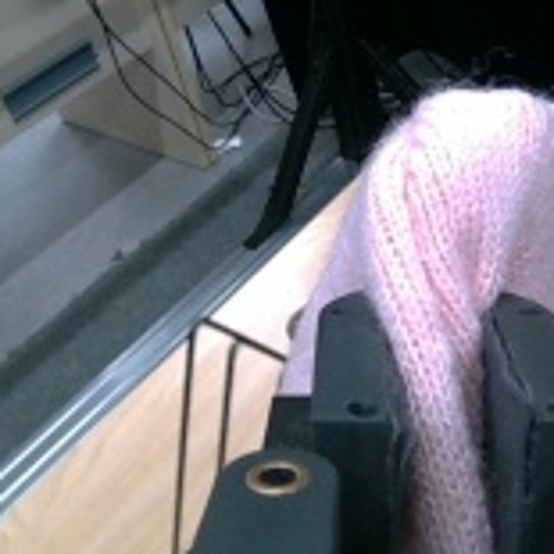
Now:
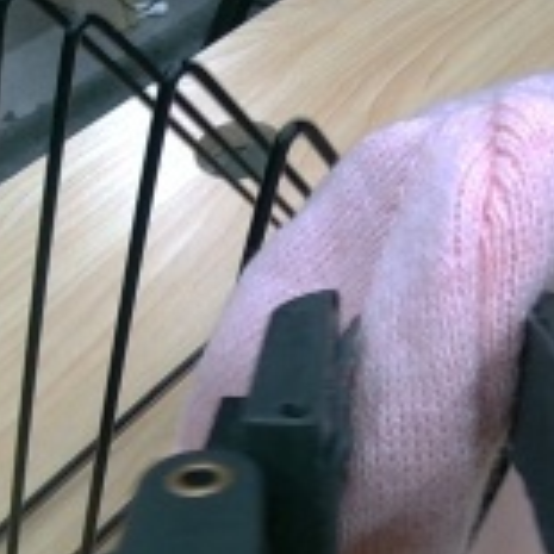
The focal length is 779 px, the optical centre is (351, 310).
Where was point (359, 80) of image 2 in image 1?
hidden
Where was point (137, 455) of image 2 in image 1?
out of view
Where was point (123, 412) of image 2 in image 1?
hidden
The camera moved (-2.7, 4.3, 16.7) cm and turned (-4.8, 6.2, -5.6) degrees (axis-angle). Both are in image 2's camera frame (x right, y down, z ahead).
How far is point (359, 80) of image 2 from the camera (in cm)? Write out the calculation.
Same point in image 1: hidden, so can't triangulate
Depth by eye ≈ 45.9 cm
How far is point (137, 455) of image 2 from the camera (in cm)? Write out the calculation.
Same point in image 1: out of view, so can't triangulate
Depth by eye ≈ 30.2 cm
